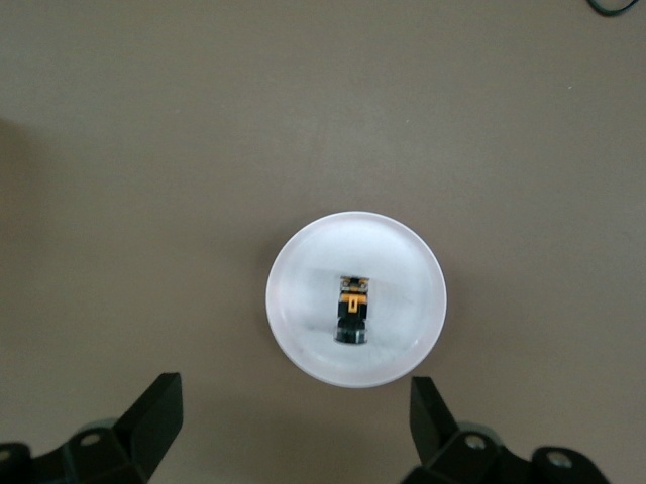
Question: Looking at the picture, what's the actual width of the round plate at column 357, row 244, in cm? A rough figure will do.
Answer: 18 centimeters.

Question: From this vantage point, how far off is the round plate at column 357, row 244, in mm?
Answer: 407 millimeters.

